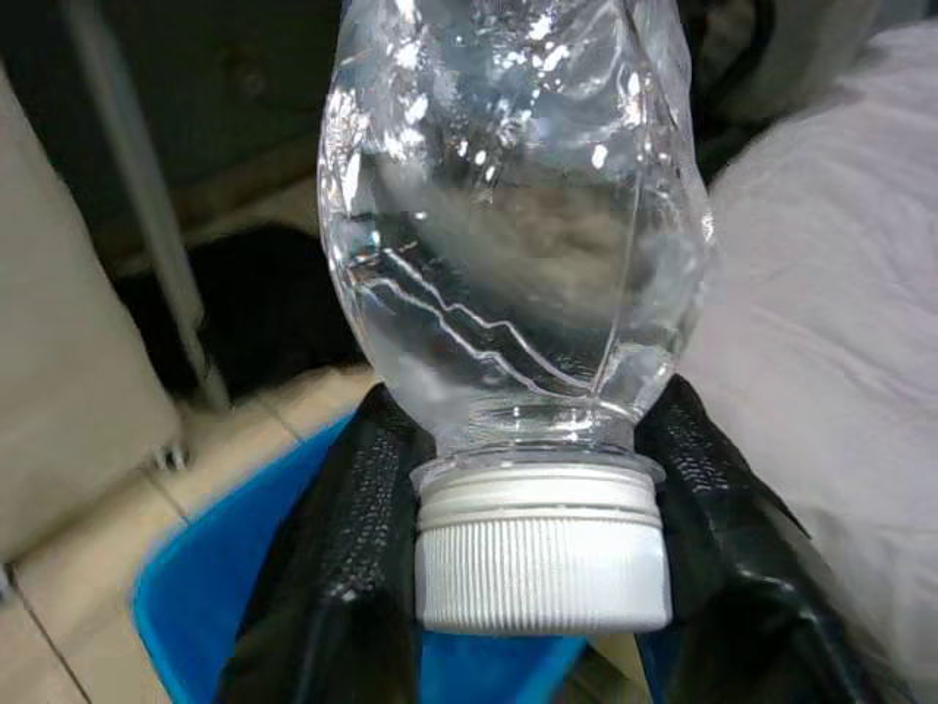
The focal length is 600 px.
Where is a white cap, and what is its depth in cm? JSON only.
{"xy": [541, 549], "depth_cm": 6.0}
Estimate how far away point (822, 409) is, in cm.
39.7
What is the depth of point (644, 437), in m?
0.071
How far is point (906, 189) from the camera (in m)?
0.594
